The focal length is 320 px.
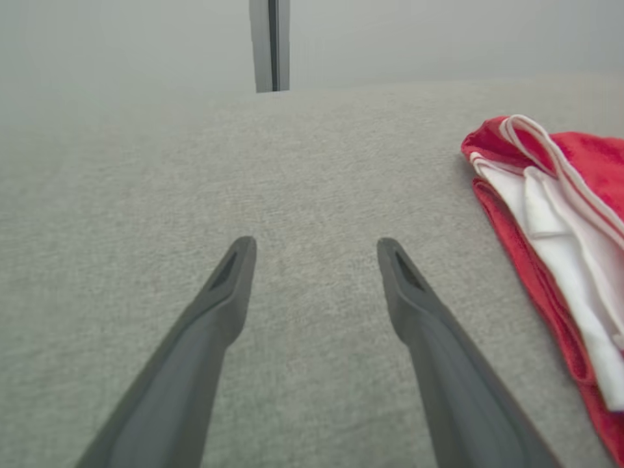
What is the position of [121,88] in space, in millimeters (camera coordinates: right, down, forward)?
(-313, -240, 523)

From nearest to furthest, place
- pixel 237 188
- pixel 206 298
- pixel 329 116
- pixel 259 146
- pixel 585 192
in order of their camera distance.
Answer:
pixel 206 298, pixel 585 192, pixel 237 188, pixel 259 146, pixel 329 116

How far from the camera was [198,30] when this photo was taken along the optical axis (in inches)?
19.45

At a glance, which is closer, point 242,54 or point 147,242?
point 147,242

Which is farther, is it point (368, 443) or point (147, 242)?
point (147, 242)

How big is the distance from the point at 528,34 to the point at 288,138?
2.339 ft

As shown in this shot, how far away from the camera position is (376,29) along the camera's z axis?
561 mm

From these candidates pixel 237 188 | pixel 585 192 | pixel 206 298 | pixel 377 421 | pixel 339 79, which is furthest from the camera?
pixel 339 79

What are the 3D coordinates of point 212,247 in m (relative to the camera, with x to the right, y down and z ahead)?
(-0.046, 0.006, 0.152)

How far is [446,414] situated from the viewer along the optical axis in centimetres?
6.1

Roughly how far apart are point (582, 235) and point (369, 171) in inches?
4.43

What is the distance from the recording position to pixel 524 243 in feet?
0.485

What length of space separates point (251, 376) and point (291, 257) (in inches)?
2.12

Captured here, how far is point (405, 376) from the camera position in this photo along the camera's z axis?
111mm

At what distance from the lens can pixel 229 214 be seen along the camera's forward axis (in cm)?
16.8

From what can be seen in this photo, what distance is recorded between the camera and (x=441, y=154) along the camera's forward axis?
209mm

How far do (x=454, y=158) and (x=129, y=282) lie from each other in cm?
19.8

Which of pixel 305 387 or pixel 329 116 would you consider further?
pixel 329 116

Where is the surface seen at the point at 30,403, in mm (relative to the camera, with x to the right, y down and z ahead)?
(-92, 56, 105)

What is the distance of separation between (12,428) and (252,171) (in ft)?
0.494

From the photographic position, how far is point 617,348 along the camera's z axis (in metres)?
0.111

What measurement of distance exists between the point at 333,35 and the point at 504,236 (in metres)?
0.543

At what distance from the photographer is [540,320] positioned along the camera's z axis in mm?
126
